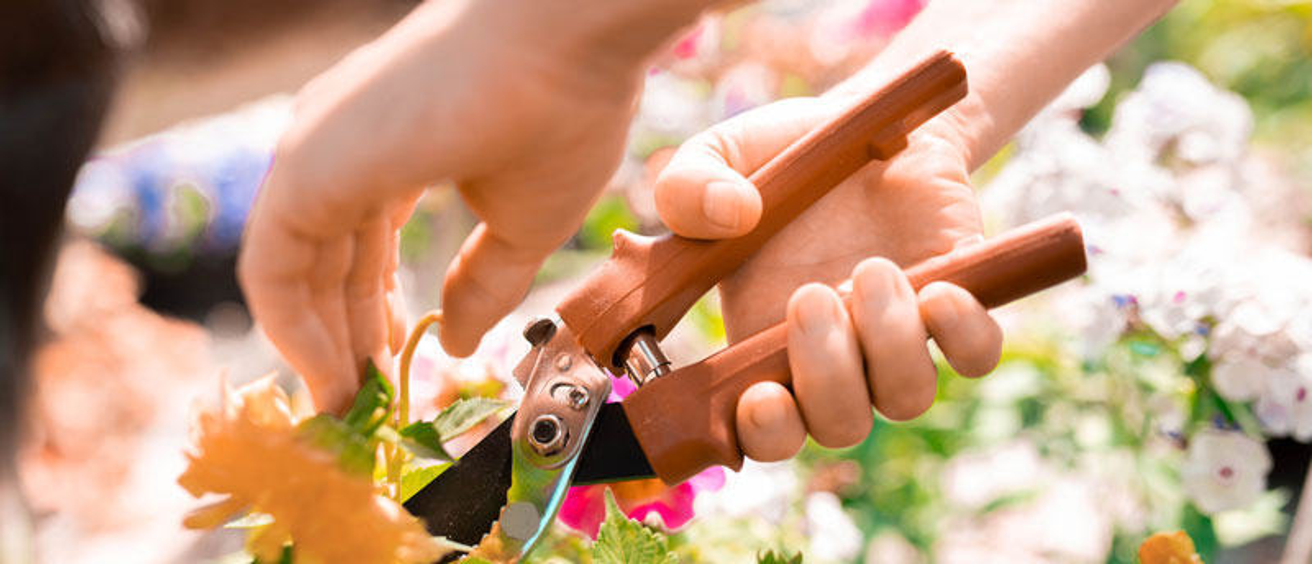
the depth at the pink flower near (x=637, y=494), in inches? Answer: 16.5 in.
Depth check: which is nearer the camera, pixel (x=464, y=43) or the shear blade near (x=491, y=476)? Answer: Pixel (x=464, y=43).
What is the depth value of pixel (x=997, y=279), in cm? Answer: 35.1 cm.
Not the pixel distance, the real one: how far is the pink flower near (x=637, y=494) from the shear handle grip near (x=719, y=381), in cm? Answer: 7.8 cm.
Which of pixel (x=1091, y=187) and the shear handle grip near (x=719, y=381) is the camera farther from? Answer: Pixel (x=1091, y=187).
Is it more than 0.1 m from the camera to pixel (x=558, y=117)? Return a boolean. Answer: True
